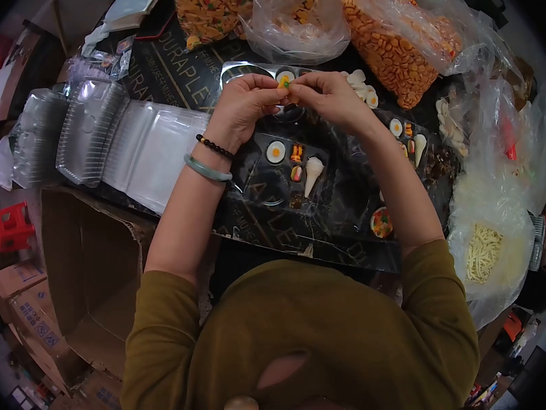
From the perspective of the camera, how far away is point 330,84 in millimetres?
225

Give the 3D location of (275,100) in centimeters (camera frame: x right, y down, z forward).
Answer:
(0.5, -14.2, 26.1)

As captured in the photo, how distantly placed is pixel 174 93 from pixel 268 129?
0.193 meters

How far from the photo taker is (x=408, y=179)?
0.752 ft

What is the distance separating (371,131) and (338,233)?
200 mm

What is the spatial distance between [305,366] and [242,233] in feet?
0.808

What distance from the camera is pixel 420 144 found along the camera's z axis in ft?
1.114

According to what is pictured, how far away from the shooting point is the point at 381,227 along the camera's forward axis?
0.351 m

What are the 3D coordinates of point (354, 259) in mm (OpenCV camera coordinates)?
(159, 105, 374)

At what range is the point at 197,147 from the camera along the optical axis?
245 millimetres

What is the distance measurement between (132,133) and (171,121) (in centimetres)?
8.4

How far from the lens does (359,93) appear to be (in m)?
0.323

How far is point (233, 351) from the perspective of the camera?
168 millimetres

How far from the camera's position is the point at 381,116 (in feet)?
1.149

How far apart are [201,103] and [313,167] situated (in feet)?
0.746

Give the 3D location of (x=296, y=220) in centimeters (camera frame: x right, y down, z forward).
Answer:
(4.1, 2.6, 36.2)

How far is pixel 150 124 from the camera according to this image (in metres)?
0.317
